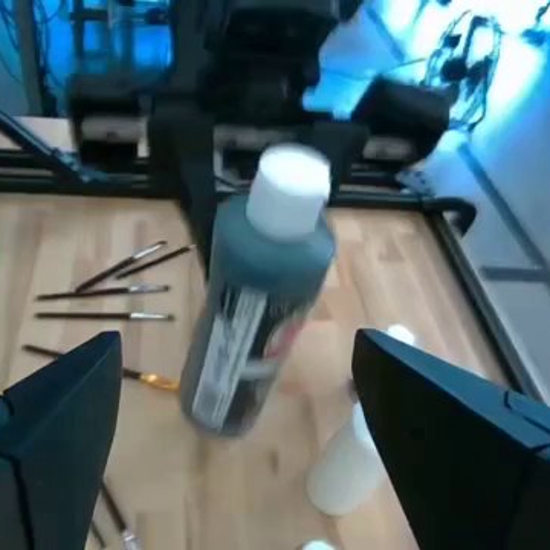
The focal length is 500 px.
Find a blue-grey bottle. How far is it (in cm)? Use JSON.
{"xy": [274, 245], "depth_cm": 17.8}
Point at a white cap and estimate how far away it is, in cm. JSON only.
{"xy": [291, 184], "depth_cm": 16.8}
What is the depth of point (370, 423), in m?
0.10
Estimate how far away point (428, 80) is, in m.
2.34
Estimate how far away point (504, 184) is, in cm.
231.5
